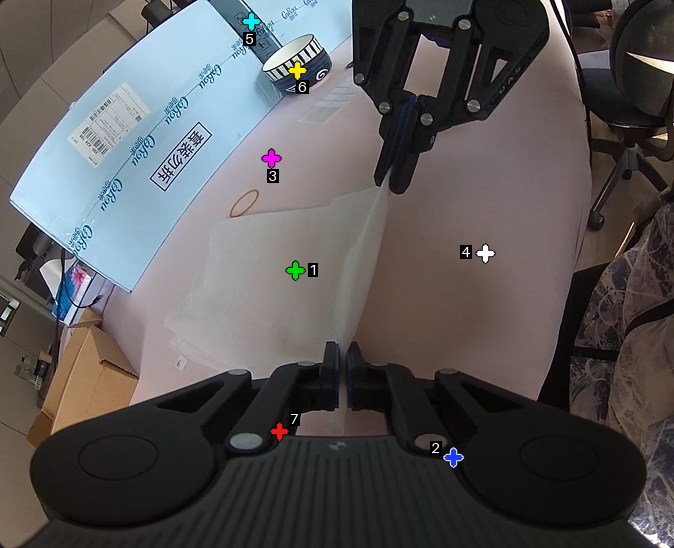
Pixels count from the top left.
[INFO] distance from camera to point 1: 24 cm.
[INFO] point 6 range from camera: 45 cm.
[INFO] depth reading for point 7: 7 cm.
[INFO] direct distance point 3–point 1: 23 cm.
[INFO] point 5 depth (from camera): 47 cm.
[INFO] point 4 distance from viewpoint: 17 cm.
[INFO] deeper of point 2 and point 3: Point 3.
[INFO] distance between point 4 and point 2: 14 cm.
